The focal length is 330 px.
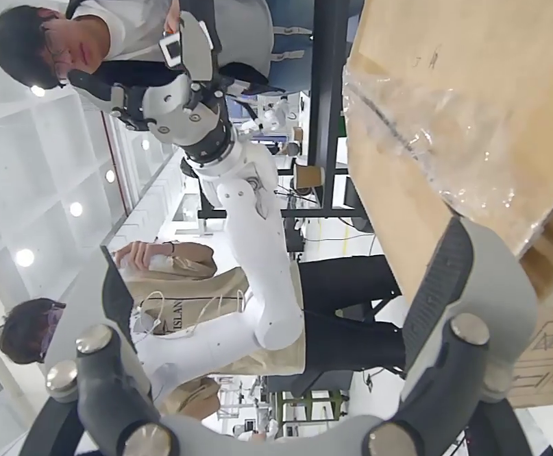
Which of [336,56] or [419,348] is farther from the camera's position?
[336,56]

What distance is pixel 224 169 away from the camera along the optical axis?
41.0cm

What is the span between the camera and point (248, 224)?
0.467 metres

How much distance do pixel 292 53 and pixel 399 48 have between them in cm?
89.5

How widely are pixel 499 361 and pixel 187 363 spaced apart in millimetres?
604

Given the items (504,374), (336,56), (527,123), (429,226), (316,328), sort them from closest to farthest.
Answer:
(504,374) < (527,123) < (429,226) < (336,56) < (316,328)

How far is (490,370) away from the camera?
75 millimetres

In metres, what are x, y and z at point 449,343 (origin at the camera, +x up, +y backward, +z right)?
(-0.026, -0.071, 0.038)

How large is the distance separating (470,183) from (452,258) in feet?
0.276

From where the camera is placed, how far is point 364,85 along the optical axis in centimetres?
29.8

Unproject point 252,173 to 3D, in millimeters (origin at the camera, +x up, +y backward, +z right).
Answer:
(66, -442, -34)

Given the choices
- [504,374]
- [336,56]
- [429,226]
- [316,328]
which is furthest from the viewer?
[316,328]

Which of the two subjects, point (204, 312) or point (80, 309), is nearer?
point (80, 309)

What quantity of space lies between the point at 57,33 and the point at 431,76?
90.8cm

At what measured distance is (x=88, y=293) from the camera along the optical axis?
0.098 m

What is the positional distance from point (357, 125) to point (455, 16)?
180mm

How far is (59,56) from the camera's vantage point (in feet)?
2.519

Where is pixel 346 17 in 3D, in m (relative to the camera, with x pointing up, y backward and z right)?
(0.436, -0.657, 0.145)

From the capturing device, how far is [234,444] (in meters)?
0.060

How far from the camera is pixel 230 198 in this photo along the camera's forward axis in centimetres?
44.5

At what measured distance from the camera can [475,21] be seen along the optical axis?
5.77 inches

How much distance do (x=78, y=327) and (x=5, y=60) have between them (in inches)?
38.52

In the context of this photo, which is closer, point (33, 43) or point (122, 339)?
point (122, 339)
